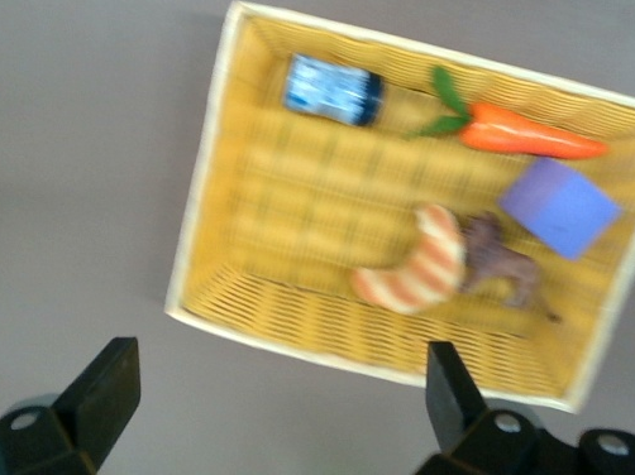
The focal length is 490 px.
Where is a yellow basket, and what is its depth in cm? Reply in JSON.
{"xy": [301, 197], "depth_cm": 47.1}
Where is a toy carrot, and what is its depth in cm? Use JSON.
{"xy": [492, 128], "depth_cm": 42.2}
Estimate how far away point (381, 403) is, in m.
0.53
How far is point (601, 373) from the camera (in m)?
0.52
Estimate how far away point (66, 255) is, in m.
0.48
